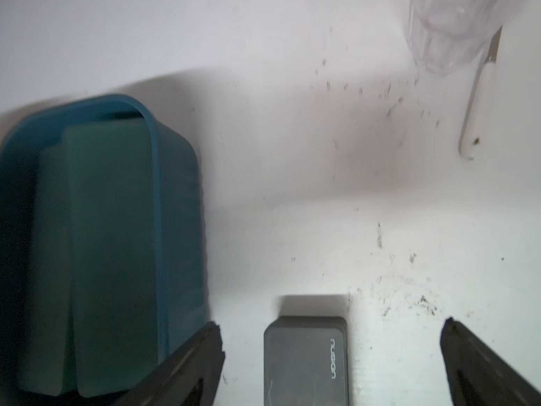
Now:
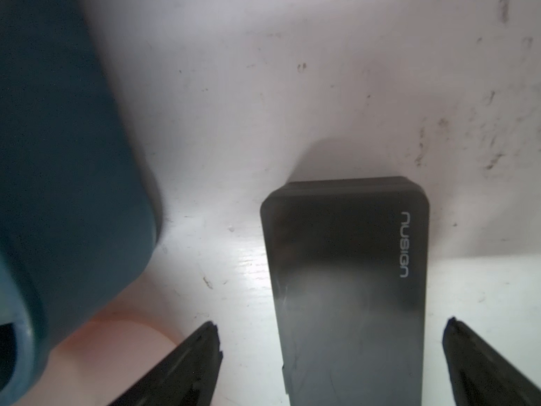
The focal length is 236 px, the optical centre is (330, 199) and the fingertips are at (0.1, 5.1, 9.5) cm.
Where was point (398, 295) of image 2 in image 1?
[331, 390]
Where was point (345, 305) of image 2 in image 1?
[303, 395]
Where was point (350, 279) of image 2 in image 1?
[306, 378]
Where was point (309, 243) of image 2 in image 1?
[287, 354]
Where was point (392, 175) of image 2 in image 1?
[335, 316]
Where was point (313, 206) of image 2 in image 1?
[289, 332]
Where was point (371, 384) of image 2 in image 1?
out of view
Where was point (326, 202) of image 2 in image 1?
[296, 330]
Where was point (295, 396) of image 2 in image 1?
out of view
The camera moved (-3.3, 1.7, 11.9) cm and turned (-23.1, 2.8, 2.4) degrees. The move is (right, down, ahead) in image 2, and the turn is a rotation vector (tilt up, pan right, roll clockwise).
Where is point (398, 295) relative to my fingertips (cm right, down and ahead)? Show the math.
In image 1: (331, 390)
Lens distortion: small
Without the rotation = (331, 390) rotated by (23.1, -2.8, -2.4) degrees = (325, 266)
Parallax in x = 325 − 398 = -73 px
Pixels from centre = 325 − 330 = -5 px
Depth = (focal length × move right − pixels from centre × move ahead) ÷ parallax = (236 × (-3.3) − (-5) × 11.9) ÷ (-73) = (-778.8 − (-59.5)) ÷ (-73) = -719.3 ÷ (-73) = 9.9 cm
Right of the camera ≈ 2.8 cm
Down from the camera ≈ 3.7 cm
Offset = (right, down, depth) − fingertips = (2.8, 3.7, 9.9) − (0.1, 5.1, 9.5) = (2.7, -1.4, 0.4) cm
Between the fingers? maybe
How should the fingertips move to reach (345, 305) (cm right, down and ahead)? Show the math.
In image 1: (303, 395)
Lens distortion: small
Without the rotation = (303, 395) rotated by (23.1, -2.8, -2.4) degrees = (303, 271)
Parallax in x = 303 − 345 = -42 px
Pixels from centre = 303 − 330 = -27 px
Depth = (focal length × move right − pixels from centre × move ahead) ÷ parallax = (236 × (-3.3) − (-27) × 11.9) ÷ (-42) = (-778.8 − (-321.3)) ÷ (-42) = -457.5 ÷ (-42) = 10.9 cm
Right of the camera ≈ 0.7 cm
Down from the camera ≈ 4.5 cm
Offset = (right, down, depth) − fingertips = (0.7, 4.5, 10.9) − (0.1, 5.1, 9.5) = (0.6, -0.6, 1.4) cm
Between the fingers? maybe
